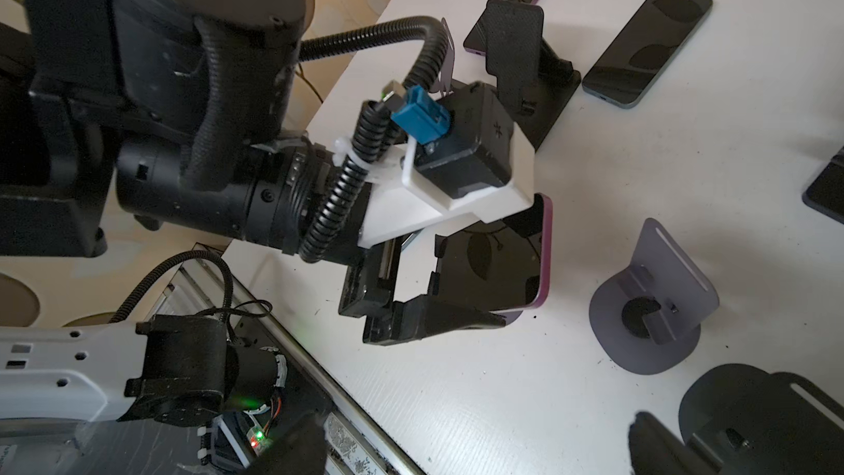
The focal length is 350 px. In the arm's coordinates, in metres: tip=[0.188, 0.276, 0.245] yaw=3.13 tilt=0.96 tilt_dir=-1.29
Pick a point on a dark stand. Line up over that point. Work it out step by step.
Dark stand: pixel (785, 431)
Spot straight below the gripper: (582, 420)
Offset right in the picture: about 0.114 m
Offset up in the picture: about -0.002 m
Picture right, in the arm's axes = (cos(yaw), sin(yaw)) = (cos(3.13), sin(3.13)) = (-1.000, 0.012)
Picture up, in the arm's axes = (-sin(yaw), cos(yaw)) = (-0.012, -1.000)
Move = offset right * picture right + offset up * picture up = 0.114 * (-1.000, 0.012) + (-0.002) * (-0.012, -1.000) = (-0.114, 0.003) m
New position = tip + move = (0.188, 0.276) + (-0.114, 0.003) = (0.074, 0.279) m
Length of the move = sqrt((-0.114)^2 + 0.003^2) = 0.114 m
Lined up before the move (within 0.02 m)? 0.114 >= 0.02, so no
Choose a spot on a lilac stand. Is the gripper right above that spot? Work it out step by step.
Lilac stand: pixel (662, 281)
Spot straight below the gripper: (582, 420)
Offset right in the picture: about 0.071 m
Offset up in the picture: about 0.081 m
Picture right, in the arm's axes = (cos(yaw), sin(yaw)) = (cos(3.13), sin(3.13)) = (-1.000, 0.012)
Picture up, in the arm's axes = (-sin(yaw), cos(yaw)) = (-0.012, -1.000)
Move = offset right * picture right + offset up * picture up = 0.071 * (-1.000, 0.012) + 0.081 * (-0.012, -1.000) = (-0.072, -0.080) m
New position = tip + move = (0.188, 0.276) + (-0.072, -0.080) = (0.116, 0.196) m
Length of the move = sqrt((-0.072)^2 + (-0.080)^2) = 0.108 m
Lined up (within 0.02 m)? 0.108 >= 0.02, so no
